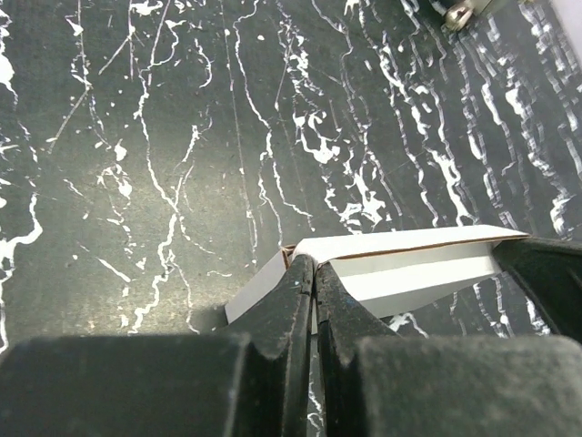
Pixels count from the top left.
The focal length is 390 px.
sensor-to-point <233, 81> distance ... 275 mm
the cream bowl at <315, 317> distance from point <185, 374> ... not in this picture
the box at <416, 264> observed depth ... 176 mm
